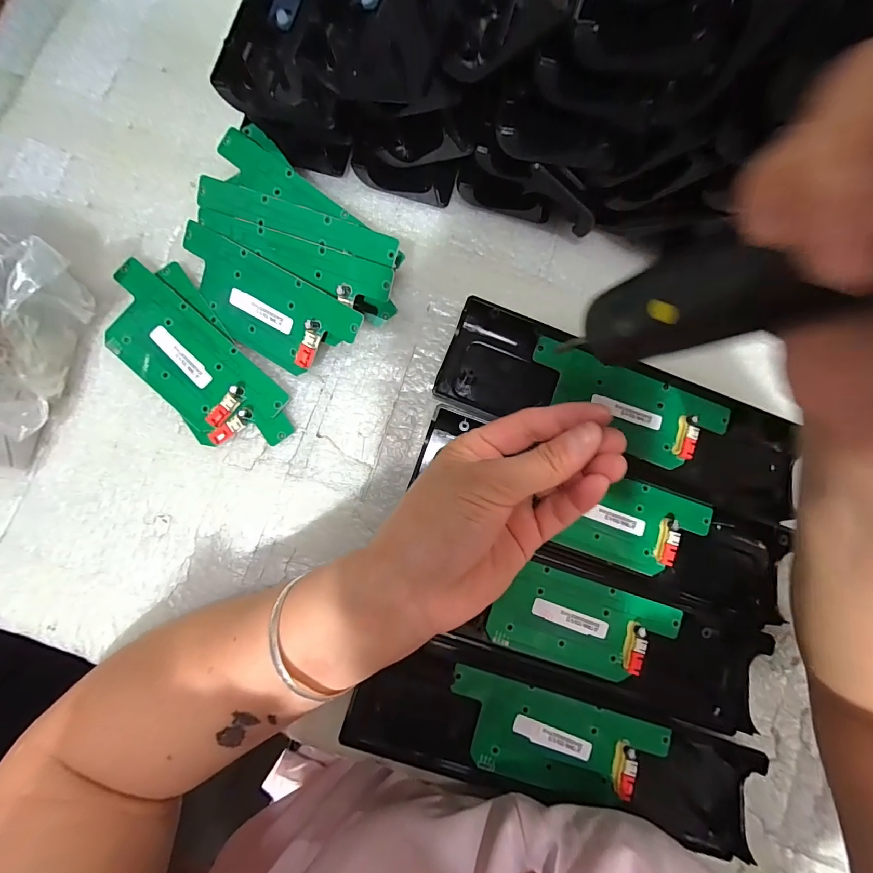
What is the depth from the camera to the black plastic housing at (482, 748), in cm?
25.2
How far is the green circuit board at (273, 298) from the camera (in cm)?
25.5
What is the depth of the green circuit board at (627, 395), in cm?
27.0
